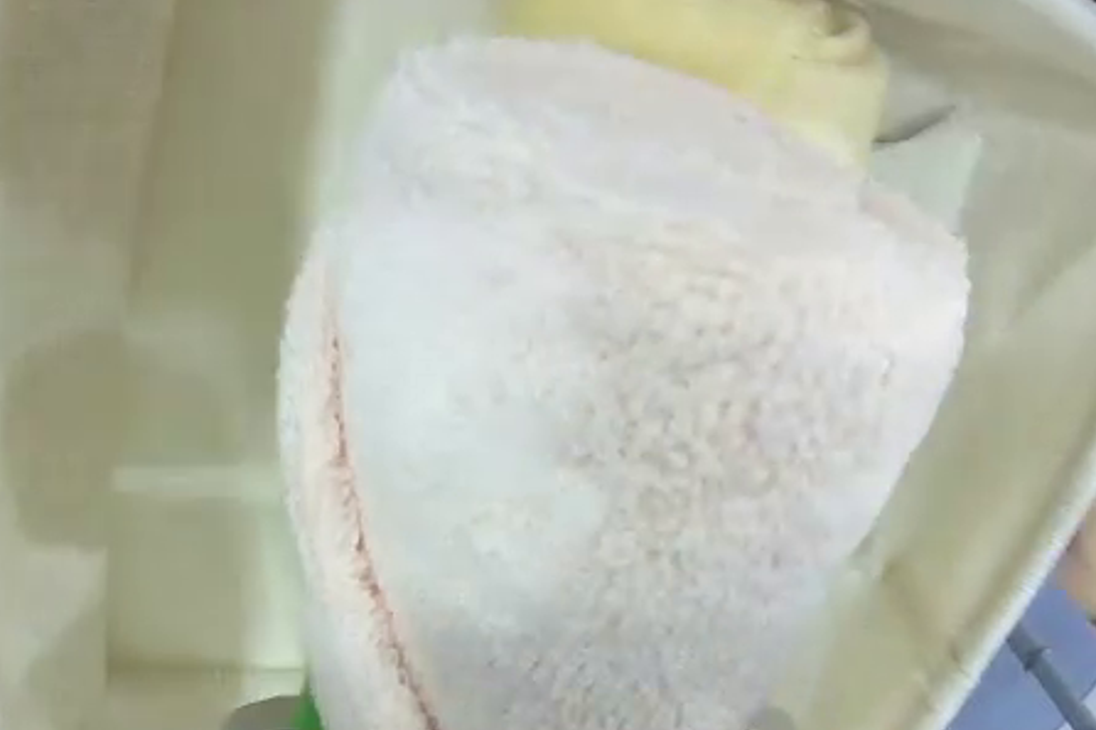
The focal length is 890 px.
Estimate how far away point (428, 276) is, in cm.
8.6
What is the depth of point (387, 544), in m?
0.096
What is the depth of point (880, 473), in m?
0.087
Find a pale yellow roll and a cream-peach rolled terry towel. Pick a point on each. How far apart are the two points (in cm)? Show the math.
Pale yellow roll: at (691, 20), depth ≈ 14.0 cm
Cream-peach rolled terry towel: at (613, 441), depth ≈ 8.3 cm
Gap in the image plane ≈ 7.4 cm
Depth gap = 14.0 - 8.3 = 5.7 cm
Distance = √(gap in the image plane² + depth gap²) = √(7.4² + 5.7²) = 9.3 cm
